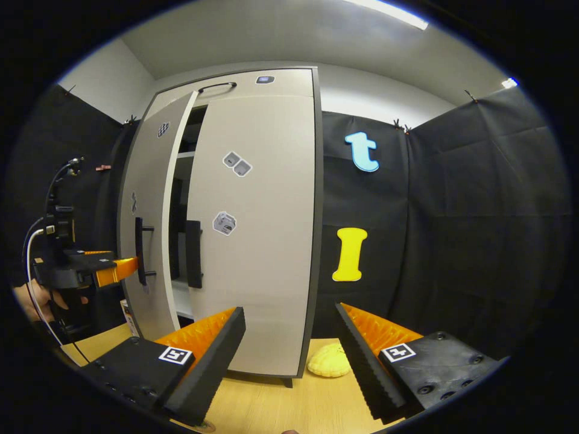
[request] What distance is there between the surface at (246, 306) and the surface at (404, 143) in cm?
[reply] 129.3 centimetres.
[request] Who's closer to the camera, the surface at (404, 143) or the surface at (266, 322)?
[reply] The surface at (266, 322).
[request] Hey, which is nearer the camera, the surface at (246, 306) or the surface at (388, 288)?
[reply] The surface at (246, 306).
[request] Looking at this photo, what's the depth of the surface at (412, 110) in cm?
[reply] 108.3 centimetres.
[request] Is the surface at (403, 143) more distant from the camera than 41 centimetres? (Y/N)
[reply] Y.
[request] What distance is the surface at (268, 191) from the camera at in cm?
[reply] 34.8 centimetres.
